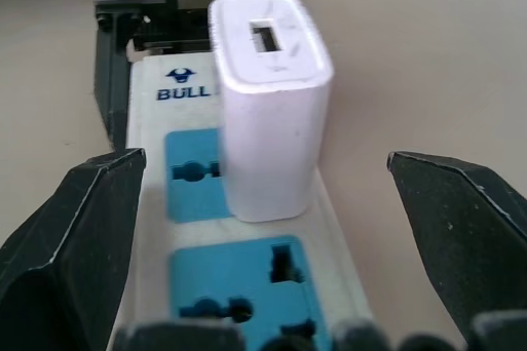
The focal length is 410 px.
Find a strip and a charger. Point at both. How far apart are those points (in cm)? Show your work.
Strip: pixel (251, 287), depth ~ 10.0 cm
Charger: pixel (271, 107), depth ~ 9.3 cm
Difference in the image plane ~ 4.5 cm
Depth difference = 10.0 - 9.3 = 0.7 cm
Total distance = sqrt(difference in the image plane**2 + depth difference**2) = sqrt(4.5**2 + 0.7**2) = 4.6 cm
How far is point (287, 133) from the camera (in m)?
0.10
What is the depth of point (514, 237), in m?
0.06
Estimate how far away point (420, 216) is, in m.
0.09
